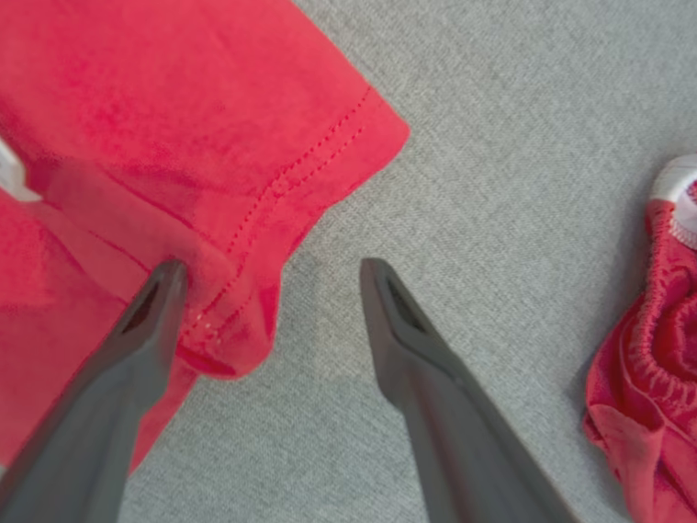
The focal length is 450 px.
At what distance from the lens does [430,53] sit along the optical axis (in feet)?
0.485

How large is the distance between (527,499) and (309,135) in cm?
8.6

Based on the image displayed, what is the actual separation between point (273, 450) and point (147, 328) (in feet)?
0.302

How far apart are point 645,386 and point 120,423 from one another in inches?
7.23

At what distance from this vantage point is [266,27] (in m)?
0.104

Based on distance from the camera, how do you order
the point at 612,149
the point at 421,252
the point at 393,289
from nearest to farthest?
the point at 393,289, the point at 421,252, the point at 612,149

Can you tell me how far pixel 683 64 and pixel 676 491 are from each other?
0.179 m

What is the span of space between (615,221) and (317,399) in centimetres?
13.7

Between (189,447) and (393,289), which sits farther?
(189,447)

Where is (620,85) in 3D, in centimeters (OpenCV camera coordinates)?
(10.3, -6.8, 19.0)

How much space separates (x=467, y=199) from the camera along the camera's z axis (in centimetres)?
16.4

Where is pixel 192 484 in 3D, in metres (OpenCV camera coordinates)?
(-0.051, 0.073, 0.143)

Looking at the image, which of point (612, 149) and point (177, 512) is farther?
point (612, 149)

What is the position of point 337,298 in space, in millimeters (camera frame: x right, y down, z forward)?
(-4, 12, 149)

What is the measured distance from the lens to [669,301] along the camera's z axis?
0.199 meters

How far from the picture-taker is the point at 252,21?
103 millimetres

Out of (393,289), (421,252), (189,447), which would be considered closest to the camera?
(393,289)

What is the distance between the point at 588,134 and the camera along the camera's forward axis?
185 millimetres

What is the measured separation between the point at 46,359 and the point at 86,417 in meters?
0.061

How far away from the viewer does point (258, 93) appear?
0.348 ft

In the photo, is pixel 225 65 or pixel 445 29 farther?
pixel 445 29

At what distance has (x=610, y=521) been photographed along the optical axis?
23.5cm

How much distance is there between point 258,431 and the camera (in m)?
0.148
